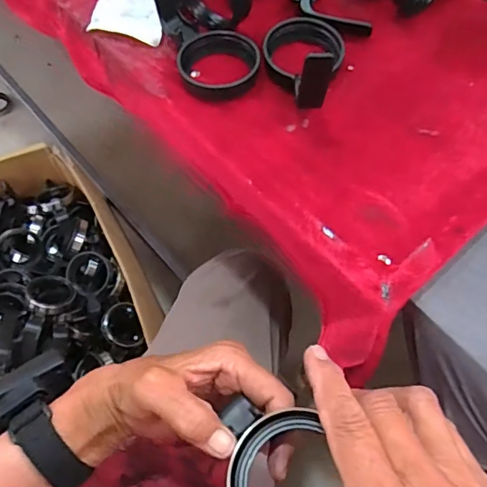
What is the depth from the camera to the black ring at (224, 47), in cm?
43.5
